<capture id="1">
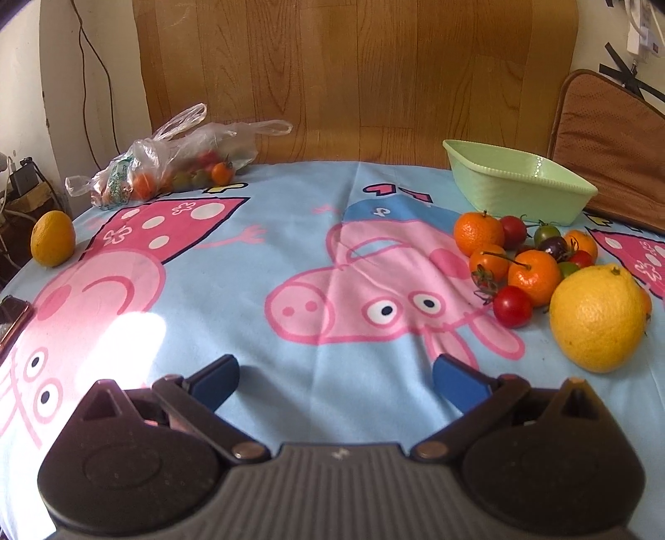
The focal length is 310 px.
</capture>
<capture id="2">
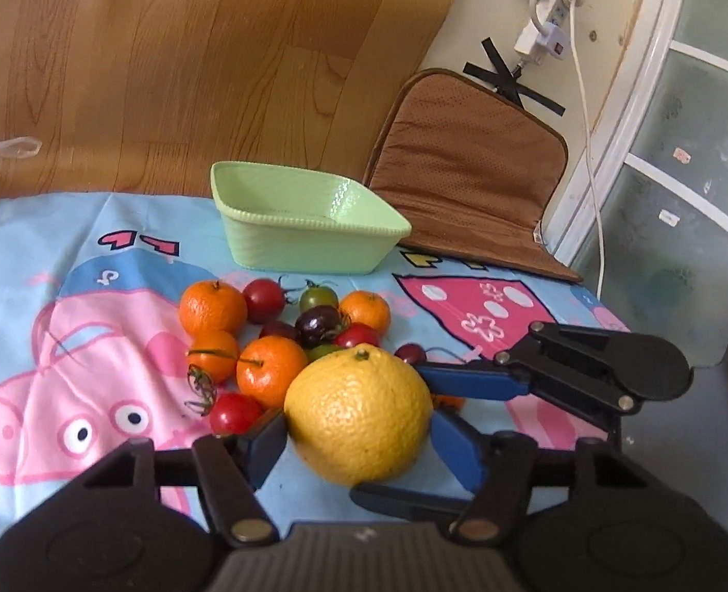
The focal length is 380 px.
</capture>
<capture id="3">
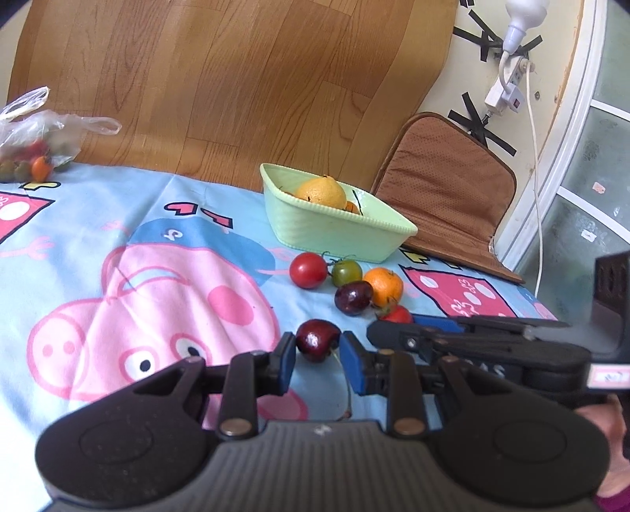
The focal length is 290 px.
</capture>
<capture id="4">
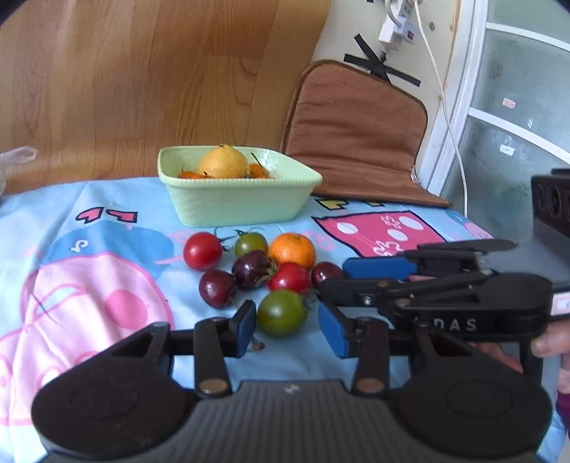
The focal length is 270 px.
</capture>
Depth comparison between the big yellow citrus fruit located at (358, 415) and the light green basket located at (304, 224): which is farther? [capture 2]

The light green basket.

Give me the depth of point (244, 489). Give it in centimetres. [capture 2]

7 cm.

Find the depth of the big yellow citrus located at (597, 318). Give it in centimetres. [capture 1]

12 cm.

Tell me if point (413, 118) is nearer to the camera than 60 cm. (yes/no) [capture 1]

Yes.

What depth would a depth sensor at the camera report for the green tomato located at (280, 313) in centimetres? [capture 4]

14 cm.

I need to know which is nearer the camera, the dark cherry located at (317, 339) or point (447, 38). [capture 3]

The dark cherry located at (317, 339).

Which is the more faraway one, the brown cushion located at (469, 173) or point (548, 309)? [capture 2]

The brown cushion located at (469, 173).

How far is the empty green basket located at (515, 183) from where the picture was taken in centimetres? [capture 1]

25 cm.

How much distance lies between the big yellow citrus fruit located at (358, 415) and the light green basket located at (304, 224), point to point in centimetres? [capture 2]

18 cm.

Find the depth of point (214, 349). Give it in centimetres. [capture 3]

15 cm.

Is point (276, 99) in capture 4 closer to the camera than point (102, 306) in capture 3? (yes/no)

No.

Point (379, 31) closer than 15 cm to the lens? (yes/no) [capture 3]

No.

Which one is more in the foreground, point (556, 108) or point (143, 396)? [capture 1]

Point (143, 396).

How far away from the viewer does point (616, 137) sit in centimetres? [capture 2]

57 cm.

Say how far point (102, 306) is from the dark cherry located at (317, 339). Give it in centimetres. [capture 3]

13 cm.

